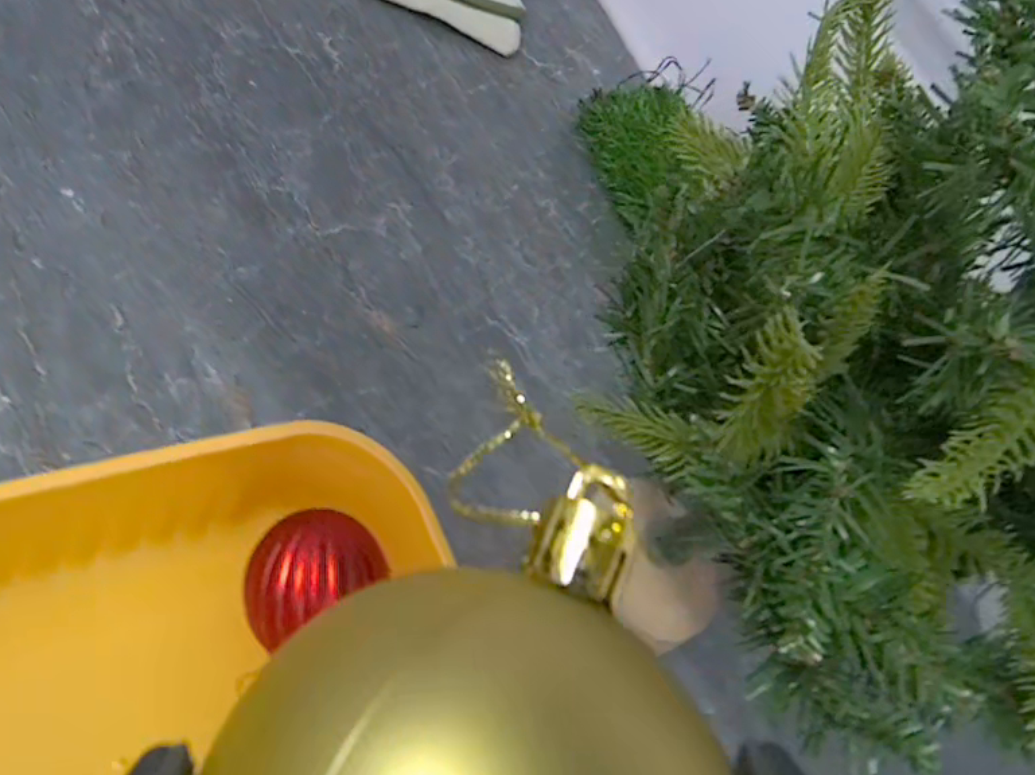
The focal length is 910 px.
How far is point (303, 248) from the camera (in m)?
0.507
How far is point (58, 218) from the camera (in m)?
0.441
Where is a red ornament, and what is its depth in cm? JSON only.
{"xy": [319, 559], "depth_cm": 34.8}
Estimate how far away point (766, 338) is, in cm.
24.8
